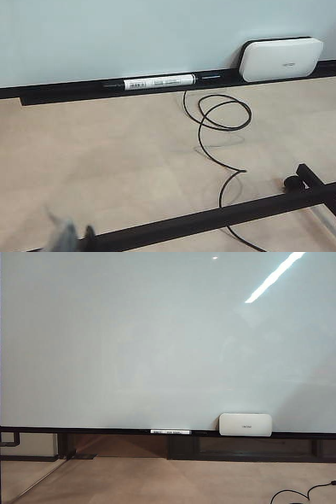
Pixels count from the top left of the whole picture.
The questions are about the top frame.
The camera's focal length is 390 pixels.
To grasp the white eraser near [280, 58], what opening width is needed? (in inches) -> approximately 2.5 in
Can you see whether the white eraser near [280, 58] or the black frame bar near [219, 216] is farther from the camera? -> the black frame bar
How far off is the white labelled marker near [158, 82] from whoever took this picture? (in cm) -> approximately 54.0 cm
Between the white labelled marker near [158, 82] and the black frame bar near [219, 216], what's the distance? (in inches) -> approximately 15.9 in
